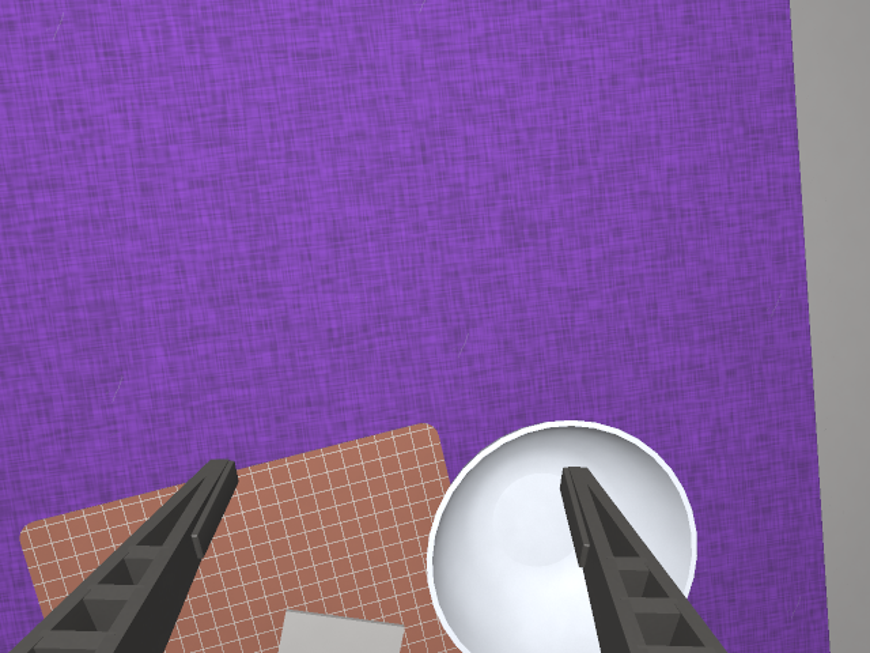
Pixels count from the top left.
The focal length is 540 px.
To get my fingers lined up with the bowl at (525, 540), which way and how far do I move sideways?
A) right 2.4 inches B) left 2.4 inches

A

Depth reading at the bowl?
A) 13.1 inches B) 7.3 inches

A

Estimate the sideways and vertical offset of the surface at (144, 61) from the gripper's line of sight.
A) right 6.1 inches, up 3.2 inches B) left 6.1 inches, up 3.2 inches C) right 6.1 inches, down 3.2 inches D) left 6.1 inches, down 3.2 inches

B

How much up-down offset separates the bowl from the TCP's approach line in the tool frame?
A) down 7.0 inches B) up 7.0 inches

A

Left or right of the gripper: the surface at (787, 332)?
A) right B) left

A

Is the gripper currently to the right of the surface at (214, 363), so that it must move left?
A) Yes B) No

A

if the hand moves 10 inches straight ahead, does it still fall short of the surface at (214, 363)
A) Yes B) No

B

